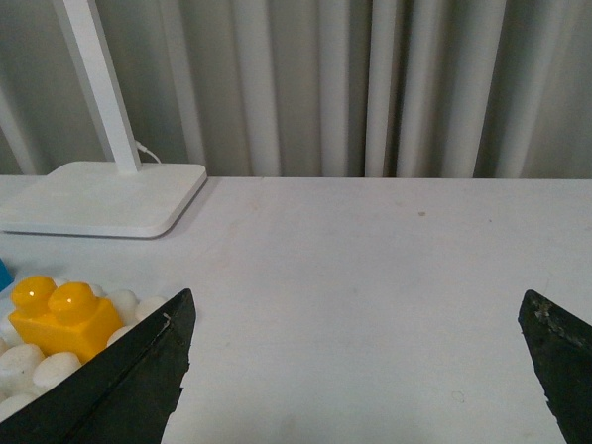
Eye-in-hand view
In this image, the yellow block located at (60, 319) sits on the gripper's left.
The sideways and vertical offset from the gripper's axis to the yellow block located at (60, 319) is 175 mm left and 119 mm down.
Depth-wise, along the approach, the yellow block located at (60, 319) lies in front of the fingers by 108 mm.
